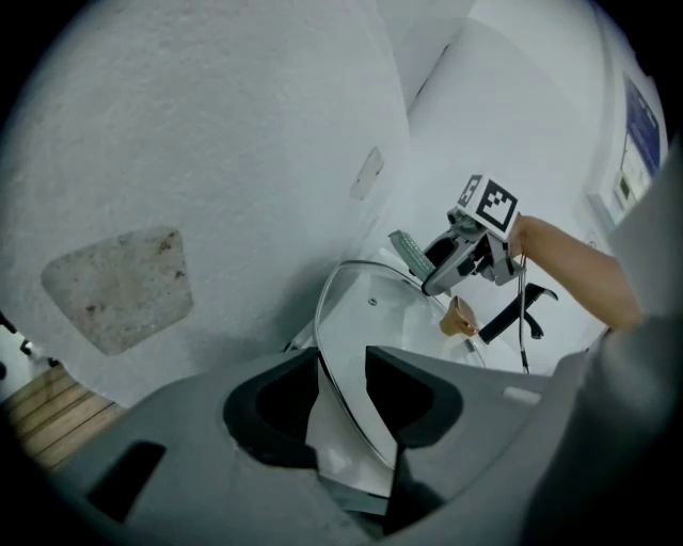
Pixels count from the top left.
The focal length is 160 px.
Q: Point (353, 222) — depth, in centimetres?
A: 22.2 centimetres
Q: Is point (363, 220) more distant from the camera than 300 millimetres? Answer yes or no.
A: No
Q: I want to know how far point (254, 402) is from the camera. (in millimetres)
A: 39 millimetres
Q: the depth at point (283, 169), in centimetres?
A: 7.4 centimetres
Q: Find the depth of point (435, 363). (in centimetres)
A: 6.3 centimetres
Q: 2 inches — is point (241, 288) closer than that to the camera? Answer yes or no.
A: No
